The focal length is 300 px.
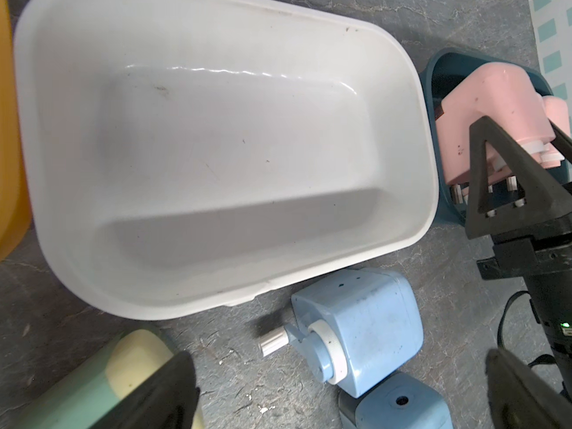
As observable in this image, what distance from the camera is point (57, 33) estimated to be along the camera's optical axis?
156 mm

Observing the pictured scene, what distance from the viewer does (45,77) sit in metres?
0.152

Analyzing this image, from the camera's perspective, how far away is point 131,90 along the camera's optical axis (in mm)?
214

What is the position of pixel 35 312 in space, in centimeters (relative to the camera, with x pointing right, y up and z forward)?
(-13.4, -4.9, 19.1)

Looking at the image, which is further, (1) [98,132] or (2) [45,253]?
(1) [98,132]

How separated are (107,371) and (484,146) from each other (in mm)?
246

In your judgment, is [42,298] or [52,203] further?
[42,298]

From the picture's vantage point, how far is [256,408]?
0.226 meters

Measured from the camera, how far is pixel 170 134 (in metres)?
0.220

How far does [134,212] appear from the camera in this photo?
20.9 centimetres

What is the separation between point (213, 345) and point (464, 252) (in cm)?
28.3

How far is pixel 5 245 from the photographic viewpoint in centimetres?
14.4

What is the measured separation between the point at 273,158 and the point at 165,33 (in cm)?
10.2

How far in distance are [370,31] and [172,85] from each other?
0.151 m

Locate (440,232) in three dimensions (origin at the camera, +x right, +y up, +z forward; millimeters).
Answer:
(174, -19, 309)

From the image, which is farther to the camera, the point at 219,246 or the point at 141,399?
the point at 219,246

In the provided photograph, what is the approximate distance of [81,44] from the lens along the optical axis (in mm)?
173

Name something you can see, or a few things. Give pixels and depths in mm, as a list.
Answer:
- empty white box [48, 203]: 141 mm
- green sharpener [94, 399]: 130 mm
